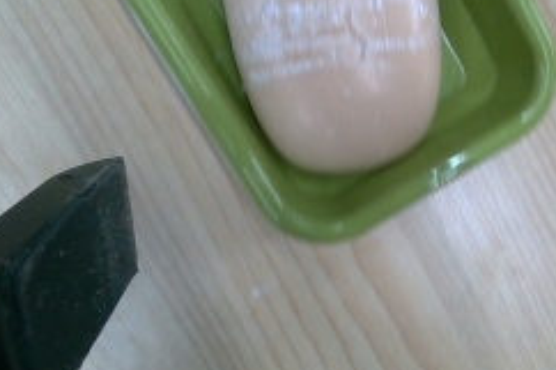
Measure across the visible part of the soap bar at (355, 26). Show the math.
Physical span ≈ 5.3 cm
Edges: (231, 36), (437, 20)
Span in the image = √((437 - 231)² + (36 - 20)²) = 207 px
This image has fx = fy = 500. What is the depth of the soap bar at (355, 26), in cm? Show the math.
Depth = focal length × physical span / span in the image = 500 × 5.3 / 207 = 12.8 cm
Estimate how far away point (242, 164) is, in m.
0.133
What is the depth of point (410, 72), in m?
0.129
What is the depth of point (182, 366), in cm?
17.7
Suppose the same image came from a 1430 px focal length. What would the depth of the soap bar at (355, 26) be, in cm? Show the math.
Depth = focal length × physical span / span in the image = 1430 × 5.3 / 207 = 36.6 cm
